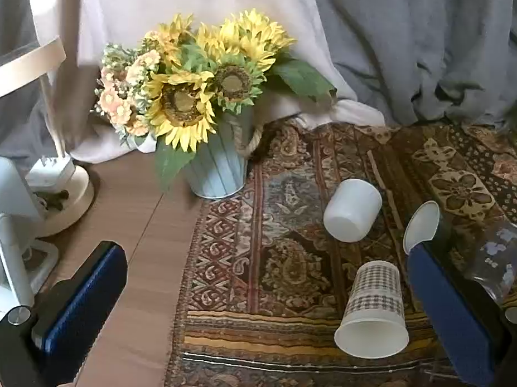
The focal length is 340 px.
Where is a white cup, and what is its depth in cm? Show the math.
Position in the image: (352, 209)
Endpoints: (336, 239), (367, 181)
Size in pixels = sqrt((367 - 336)^2 + (239 - 181)^2) = 66 px
Physical size: about 8.7 cm
Distance = focal length * physical size / size in pixels = 340 * 8.7 / 66 = 44.8 cm
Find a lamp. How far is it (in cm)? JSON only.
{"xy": [48, 164], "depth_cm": 54.9}
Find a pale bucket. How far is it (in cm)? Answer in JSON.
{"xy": [218, 165], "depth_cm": 50.0}
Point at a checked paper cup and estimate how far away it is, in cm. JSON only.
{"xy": [373, 311], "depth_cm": 28.1}
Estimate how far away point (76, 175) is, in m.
0.562
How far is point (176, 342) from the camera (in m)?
0.329
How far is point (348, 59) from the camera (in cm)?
60.9
